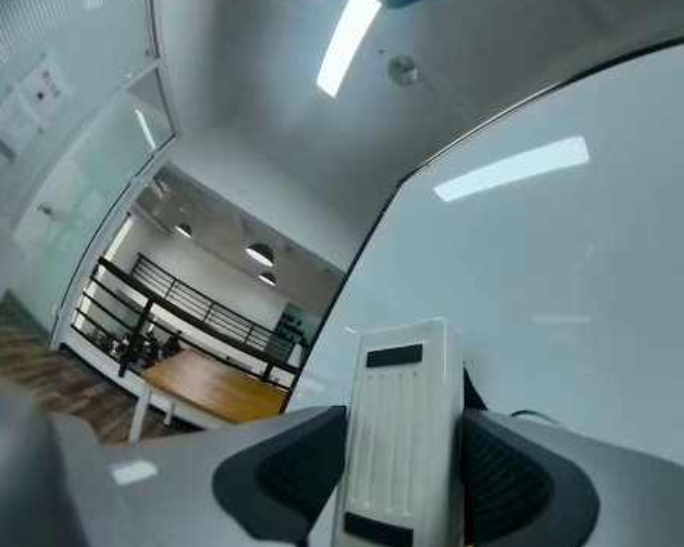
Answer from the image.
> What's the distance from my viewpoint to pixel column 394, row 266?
Pixel column 394, row 266 sits about 271 mm away.
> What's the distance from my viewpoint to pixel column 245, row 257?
Pixel column 245, row 257 sits about 5169 mm away.
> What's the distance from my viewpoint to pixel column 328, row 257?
Pixel column 328, row 257 sits about 2647 mm away.
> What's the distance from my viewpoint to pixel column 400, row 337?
Pixel column 400, row 337 sits about 97 mm away.
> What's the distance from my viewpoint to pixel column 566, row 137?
Pixel column 566, row 137 sits about 131 mm away.
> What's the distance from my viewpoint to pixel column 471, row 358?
Pixel column 471, row 358 sits about 111 mm away.
